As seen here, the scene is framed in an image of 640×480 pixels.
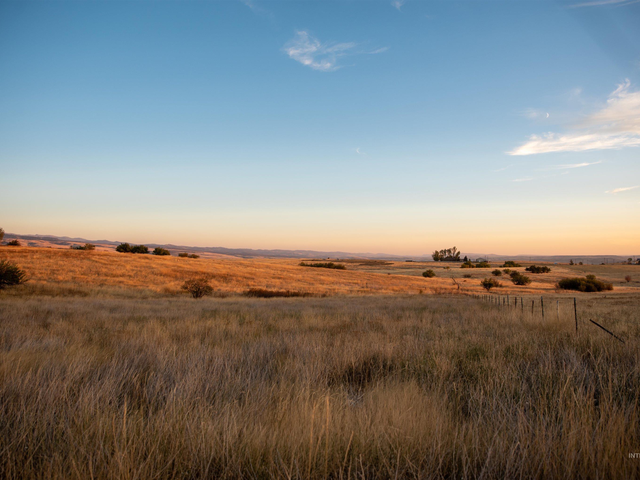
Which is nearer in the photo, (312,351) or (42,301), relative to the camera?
(312,351)

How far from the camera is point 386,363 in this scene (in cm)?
608

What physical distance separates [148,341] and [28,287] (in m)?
24.7

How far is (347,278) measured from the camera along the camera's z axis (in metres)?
52.0

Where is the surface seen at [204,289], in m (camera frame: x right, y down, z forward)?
(-9.67, 4.20, 28.43)

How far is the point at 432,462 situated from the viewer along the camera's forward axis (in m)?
2.61

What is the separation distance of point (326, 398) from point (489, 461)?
172cm

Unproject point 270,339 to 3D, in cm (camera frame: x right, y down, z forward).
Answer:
(-116, 237, 799)

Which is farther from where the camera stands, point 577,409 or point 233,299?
point 233,299

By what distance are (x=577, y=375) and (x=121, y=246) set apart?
251 feet

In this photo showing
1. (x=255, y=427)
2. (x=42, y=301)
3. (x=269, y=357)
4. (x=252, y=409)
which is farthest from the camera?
(x=42, y=301)

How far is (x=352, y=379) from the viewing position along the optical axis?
5363 mm

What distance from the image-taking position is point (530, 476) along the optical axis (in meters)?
2.49

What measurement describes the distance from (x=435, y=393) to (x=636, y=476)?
1.80 metres

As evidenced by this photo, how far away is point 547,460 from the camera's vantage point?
258cm

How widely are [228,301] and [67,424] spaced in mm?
20633

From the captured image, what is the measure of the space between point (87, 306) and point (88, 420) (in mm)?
14410

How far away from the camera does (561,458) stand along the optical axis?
2726mm

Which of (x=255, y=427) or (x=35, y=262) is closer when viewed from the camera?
(x=255, y=427)

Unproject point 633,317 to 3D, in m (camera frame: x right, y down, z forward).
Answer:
(12.55, 3.13, 13.42)

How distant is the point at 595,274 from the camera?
241 ft

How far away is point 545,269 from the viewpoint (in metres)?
79.3

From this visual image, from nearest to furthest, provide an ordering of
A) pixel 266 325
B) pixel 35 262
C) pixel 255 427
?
pixel 255 427
pixel 266 325
pixel 35 262
